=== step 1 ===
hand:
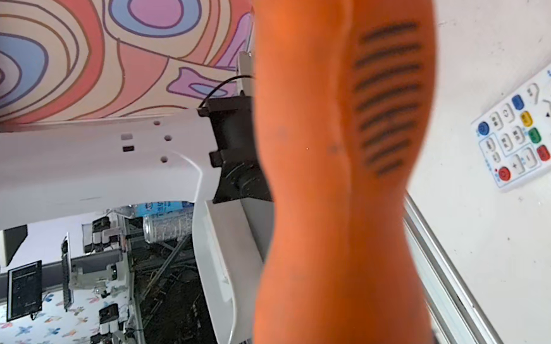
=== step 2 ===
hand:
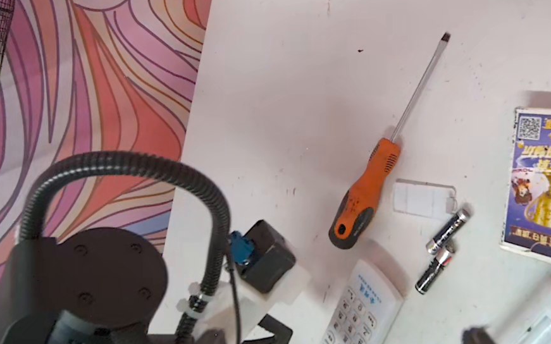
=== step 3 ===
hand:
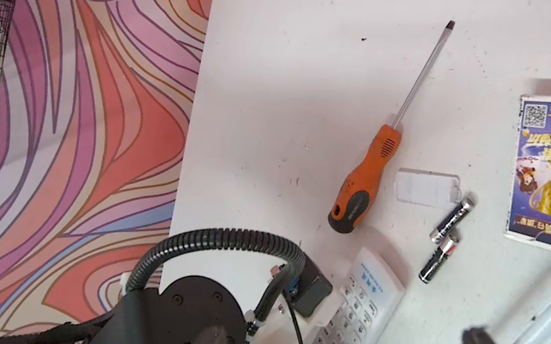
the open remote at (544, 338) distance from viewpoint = 25.0 centimeters.
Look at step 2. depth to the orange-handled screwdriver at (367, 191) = 37.1 centimeters.
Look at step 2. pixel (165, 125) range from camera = 77.4 centimeters.
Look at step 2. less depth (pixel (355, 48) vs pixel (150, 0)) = Pixel (355, 48).
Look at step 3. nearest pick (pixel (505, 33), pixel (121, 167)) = Pixel (505, 33).
